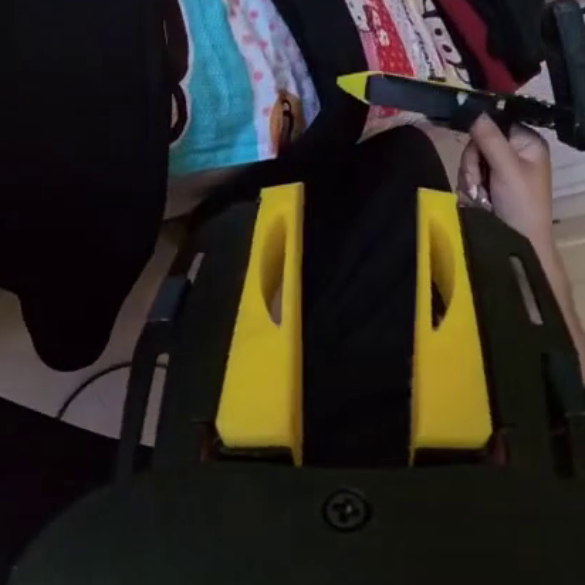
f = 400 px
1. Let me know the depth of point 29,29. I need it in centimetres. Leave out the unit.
13.9
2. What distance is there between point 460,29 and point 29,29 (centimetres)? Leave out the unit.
66.8
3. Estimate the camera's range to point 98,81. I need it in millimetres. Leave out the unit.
171
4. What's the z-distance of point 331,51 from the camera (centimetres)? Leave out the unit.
28.0
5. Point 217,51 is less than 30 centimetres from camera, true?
yes
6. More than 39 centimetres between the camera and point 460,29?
yes
